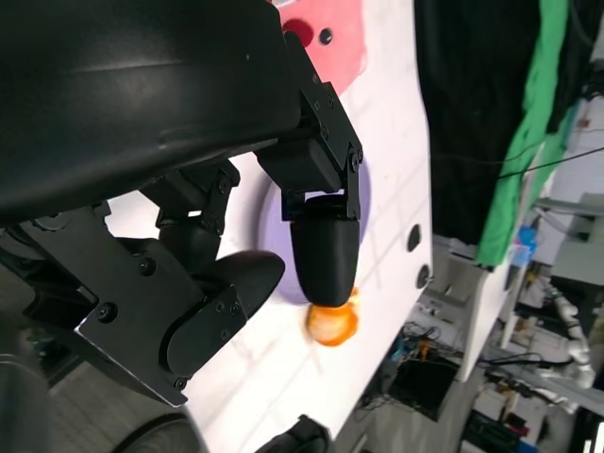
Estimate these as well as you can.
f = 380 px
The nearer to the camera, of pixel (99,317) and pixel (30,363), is pixel (99,317).
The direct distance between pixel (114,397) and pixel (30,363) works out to 82.5 centimeters.
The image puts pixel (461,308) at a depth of 140.5 centimeters.
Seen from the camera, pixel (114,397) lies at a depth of 112.3 centimeters.
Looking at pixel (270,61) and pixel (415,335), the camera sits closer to pixel (270,61).
